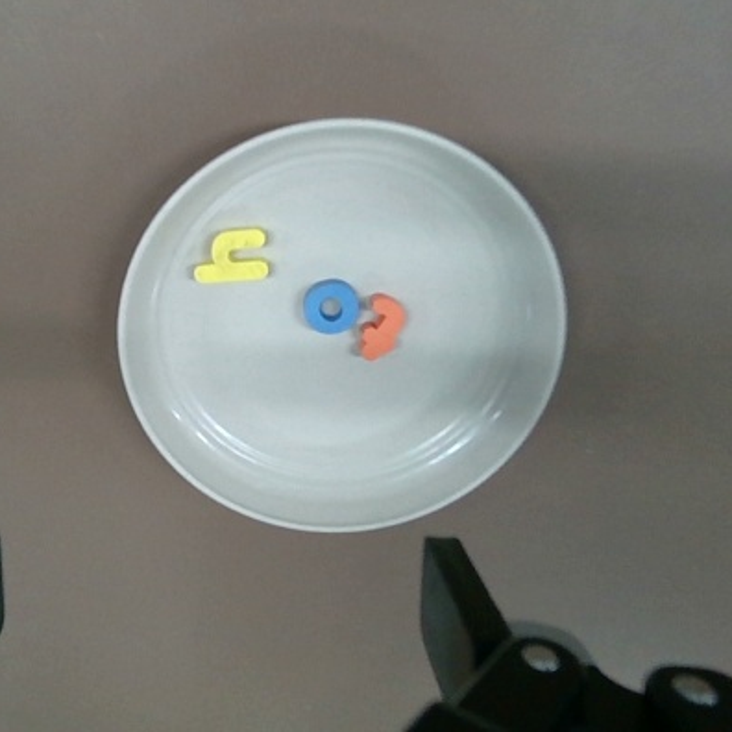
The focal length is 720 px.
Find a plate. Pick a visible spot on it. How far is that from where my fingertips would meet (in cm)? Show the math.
Where the fingertips would meet: at (218, 551), depth ≈ 16.4 cm
Plate: at (300, 431), depth ≈ 35.4 cm
Forward = object depth - fingertip depth = 35.4 - 16.4 = 19.0 cm
Right of the fingertips ≈ 2.8 cm
Down from the fingertips ≈ 1.0 cm
Straight-line distance = √(forward² + right² + down²) = √(19.0² + 2.8² + 1.0²) = 19.2 cm
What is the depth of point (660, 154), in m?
0.312
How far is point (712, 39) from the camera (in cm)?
29.6
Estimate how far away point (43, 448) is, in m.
0.368
